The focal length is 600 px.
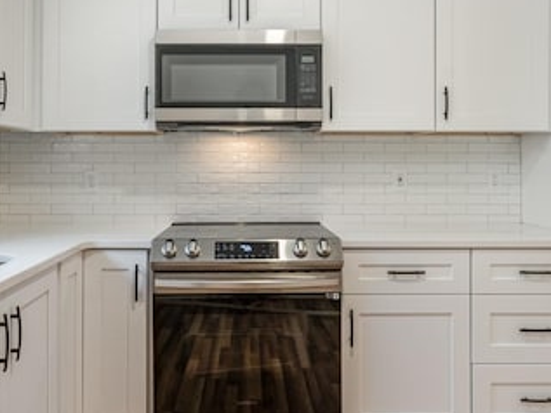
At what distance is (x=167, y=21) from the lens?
9.22 feet

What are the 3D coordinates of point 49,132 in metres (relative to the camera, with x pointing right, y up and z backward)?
(-1.16, 0.38, -3.01)

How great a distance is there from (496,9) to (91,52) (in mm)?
1958

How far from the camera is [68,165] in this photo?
312 cm

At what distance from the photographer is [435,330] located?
104 inches

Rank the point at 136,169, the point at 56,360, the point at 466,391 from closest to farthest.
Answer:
the point at 56,360
the point at 466,391
the point at 136,169

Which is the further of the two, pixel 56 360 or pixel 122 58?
pixel 122 58

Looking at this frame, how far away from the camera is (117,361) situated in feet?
8.38

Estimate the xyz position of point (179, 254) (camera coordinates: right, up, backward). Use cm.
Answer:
(-40, -19, -245)

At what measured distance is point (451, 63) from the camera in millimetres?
2911

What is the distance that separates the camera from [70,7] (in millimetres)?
2783

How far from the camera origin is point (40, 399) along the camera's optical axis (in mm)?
2013

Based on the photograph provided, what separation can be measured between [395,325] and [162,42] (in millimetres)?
1629

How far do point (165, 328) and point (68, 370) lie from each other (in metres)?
0.41

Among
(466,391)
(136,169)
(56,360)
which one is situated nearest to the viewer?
(56,360)

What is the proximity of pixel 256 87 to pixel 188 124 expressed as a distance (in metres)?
0.35

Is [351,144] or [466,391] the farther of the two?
[351,144]

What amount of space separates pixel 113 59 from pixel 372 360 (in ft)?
5.98

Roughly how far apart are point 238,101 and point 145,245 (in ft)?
2.53

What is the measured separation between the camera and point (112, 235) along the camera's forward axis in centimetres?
271

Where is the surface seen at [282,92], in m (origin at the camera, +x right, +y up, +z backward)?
(0.03, 0.52, -2.71)

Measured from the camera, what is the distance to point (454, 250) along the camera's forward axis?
2.64m
